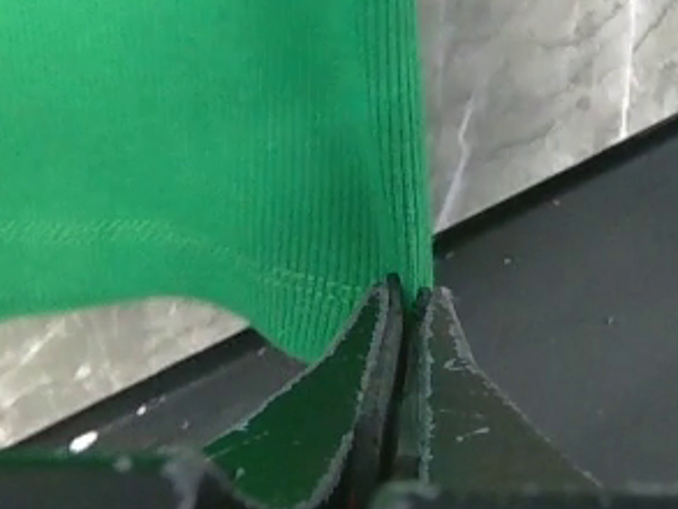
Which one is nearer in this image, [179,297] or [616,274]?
[179,297]

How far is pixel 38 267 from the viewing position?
0.626ft

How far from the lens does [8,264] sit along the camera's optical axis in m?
0.189

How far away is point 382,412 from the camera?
94 mm

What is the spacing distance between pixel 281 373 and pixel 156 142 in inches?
2.40

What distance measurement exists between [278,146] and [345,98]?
0.017m

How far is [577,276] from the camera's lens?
0.749 feet

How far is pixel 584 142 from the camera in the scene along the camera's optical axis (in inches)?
8.64

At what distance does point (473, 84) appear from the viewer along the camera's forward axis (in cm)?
20.7

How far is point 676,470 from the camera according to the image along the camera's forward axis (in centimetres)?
25.5

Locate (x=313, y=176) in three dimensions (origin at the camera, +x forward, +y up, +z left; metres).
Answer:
(0.186, 0.016, 0.005)

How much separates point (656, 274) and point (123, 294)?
0.441 ft

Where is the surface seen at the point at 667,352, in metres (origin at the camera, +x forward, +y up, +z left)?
(0.243, -0.027, -0.091)

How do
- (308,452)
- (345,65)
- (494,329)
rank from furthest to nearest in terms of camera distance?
1. (494,329)
2. (345,65)
3. (308,452)

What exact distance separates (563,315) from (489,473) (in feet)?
0.520

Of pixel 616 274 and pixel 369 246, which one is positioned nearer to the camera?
pixel 369 246

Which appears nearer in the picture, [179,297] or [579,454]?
[179,297]

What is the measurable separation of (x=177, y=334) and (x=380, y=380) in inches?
4.32

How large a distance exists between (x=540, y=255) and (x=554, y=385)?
0.118 ft

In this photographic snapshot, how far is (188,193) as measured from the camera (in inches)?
7.53

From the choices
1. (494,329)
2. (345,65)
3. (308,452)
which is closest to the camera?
(308,452)

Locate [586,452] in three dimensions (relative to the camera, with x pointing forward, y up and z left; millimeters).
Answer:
(243, -54, -67)

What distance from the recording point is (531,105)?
21.3 centimetres
